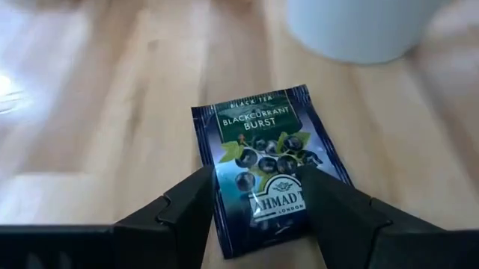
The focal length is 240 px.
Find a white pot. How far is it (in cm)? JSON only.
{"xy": [359, 27], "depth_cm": 12.5}
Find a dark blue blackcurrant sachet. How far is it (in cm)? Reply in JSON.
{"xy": [270, 161], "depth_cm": 10.4}
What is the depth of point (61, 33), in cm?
15.8
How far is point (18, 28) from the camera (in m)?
0.162
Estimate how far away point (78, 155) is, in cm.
11.2
